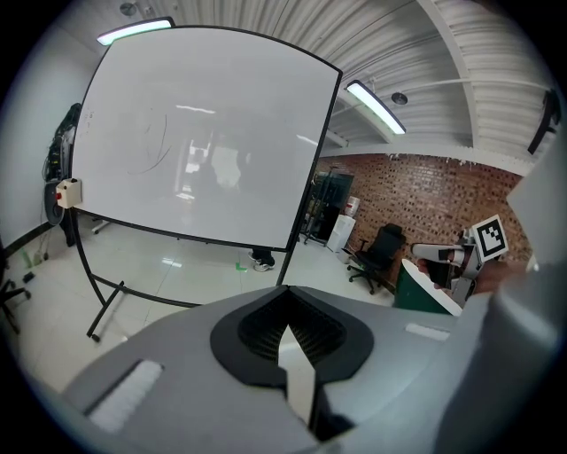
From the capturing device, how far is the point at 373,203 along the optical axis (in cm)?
242.6

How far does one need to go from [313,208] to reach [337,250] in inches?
44.06

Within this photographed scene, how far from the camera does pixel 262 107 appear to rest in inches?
14.96

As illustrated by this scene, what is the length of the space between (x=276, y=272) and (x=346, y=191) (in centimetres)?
189.2

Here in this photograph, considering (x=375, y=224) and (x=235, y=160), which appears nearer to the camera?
(x=235, y=160)

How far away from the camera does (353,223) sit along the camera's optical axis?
267.1cm

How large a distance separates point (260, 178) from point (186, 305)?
0.744 m

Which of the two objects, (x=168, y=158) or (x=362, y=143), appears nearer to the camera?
(x=168, y=158)

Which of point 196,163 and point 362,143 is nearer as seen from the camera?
point 196,163

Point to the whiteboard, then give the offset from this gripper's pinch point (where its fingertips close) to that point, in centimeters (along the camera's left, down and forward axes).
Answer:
(196, 134), offset (30.8, -35.5, 24.3)

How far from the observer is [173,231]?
434 mm

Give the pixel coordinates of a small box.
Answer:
(67, 191)

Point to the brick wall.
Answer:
[425, 191]

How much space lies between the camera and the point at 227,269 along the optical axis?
4.908 ft

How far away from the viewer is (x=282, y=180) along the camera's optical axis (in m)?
0.493

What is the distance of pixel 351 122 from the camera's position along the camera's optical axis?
2.344m

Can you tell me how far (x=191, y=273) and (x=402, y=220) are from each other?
10.265 ft

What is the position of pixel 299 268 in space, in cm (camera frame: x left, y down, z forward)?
(-22.0, 65.8, 190.6)

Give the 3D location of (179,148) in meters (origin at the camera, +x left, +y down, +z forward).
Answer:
(0.361, -0.257, 0.351)

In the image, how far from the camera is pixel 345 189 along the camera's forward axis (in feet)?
7.857
